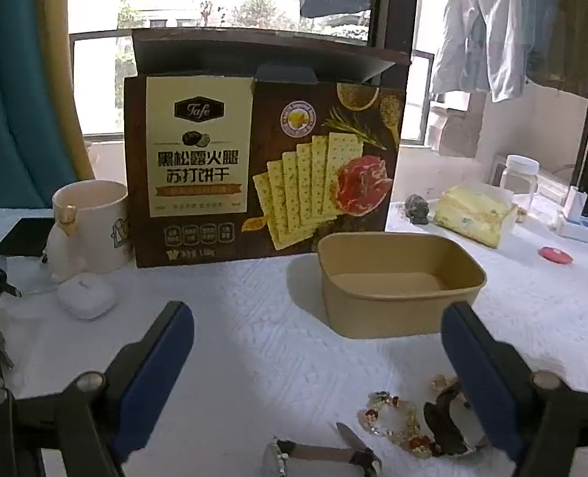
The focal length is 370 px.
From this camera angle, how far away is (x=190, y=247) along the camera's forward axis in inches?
16.03

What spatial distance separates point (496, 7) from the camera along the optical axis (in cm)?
112.1

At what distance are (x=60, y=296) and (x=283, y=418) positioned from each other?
0.785 ft

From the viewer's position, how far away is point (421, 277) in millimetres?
413

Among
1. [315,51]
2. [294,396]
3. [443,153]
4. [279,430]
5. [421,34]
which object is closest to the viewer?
[279,430]

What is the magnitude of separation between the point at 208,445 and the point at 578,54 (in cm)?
179.2

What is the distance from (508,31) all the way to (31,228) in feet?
5.339

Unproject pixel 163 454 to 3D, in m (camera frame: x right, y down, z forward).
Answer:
(-0.089, 0.147, 0.203)

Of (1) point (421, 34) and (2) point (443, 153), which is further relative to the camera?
(2) point (443, 153)

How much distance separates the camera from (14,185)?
1.480 ft

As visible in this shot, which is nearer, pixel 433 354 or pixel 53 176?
pixel 433 354

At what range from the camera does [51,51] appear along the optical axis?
359mm

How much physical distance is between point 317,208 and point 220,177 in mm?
125

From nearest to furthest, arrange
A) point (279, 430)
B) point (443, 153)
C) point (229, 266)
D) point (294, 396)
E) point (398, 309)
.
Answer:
point (279, 430)
point (294, 396)
point (398, 309)
point (229, 266)
point (443, 153)

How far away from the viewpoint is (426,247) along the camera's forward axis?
0.409 m

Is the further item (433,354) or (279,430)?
(433,354)

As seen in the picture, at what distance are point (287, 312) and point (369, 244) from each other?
0.121 meters

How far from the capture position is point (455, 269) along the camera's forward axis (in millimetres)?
385

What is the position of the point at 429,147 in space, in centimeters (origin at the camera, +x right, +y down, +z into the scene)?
(90.6, -60.4, 228.1)

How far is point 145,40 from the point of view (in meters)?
0.294

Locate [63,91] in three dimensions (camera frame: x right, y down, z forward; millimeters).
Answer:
(-319, -191, 396)

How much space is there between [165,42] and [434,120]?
2.294 meters

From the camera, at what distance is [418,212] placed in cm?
56.3
